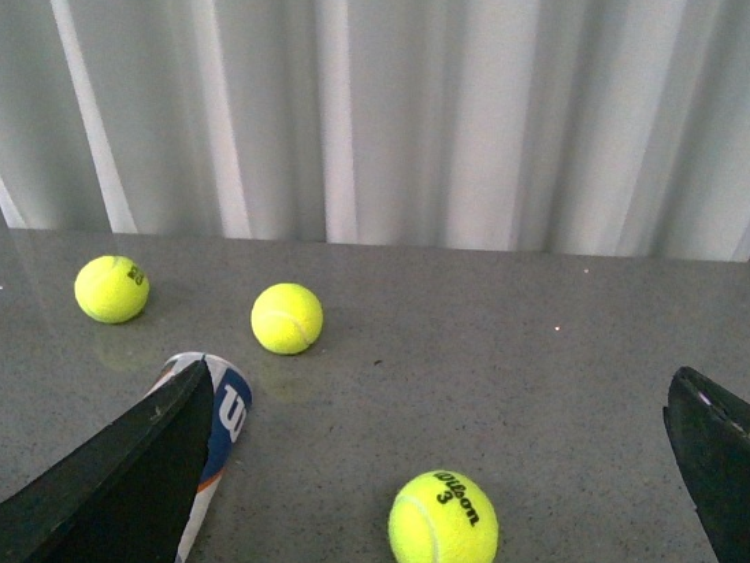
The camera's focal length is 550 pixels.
Whether the yellow ball near <442, 518> is to the gripper's right. Yes.
Along the approach axis only, how far from the fingertips to the yellow ball near <442, 518>, in mm? Leave out the unit. 125
What's the image-vertical offset of the yellow ball near <442, 518> from the gripper's line in the wrist camera, in mm? 225 down
